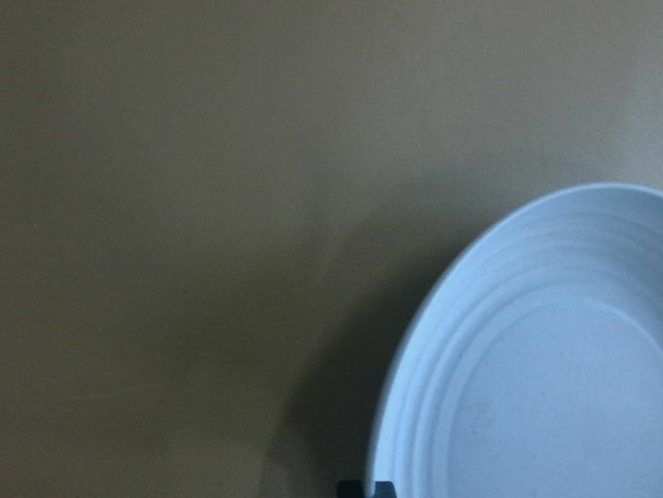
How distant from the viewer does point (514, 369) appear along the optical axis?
0.20m

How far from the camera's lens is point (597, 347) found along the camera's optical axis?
0.690 ft

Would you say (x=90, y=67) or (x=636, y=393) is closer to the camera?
(x=90, y=67)

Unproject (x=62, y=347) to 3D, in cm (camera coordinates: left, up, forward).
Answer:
(8.6, -3.1, 15.4)

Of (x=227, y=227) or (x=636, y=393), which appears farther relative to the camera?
(x=636, y=393)

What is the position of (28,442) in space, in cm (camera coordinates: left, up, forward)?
(9.5, -6.0, 15.0)

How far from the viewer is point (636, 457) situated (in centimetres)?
21.4

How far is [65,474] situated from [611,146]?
0.856 ft

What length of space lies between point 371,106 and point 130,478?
16.0 cm

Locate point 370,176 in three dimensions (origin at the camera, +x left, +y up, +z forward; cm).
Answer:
(-1.5, 3.0, 19.1)

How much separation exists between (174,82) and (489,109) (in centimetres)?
13.0

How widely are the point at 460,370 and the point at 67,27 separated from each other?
0.18m

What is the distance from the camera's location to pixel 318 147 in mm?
185

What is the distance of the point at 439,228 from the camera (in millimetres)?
198

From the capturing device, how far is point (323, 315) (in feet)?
0.59

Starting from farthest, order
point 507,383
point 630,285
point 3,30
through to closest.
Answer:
point 630,285 > point 507,383 > point 3,30

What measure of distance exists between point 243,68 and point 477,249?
0.358 feet

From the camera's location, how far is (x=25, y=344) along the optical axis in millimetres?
151

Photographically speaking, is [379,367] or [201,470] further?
[379,367]

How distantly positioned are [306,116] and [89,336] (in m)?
0.11

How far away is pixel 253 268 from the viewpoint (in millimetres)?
174

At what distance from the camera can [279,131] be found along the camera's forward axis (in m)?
0.18

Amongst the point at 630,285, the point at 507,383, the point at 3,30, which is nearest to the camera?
the point at 3,30
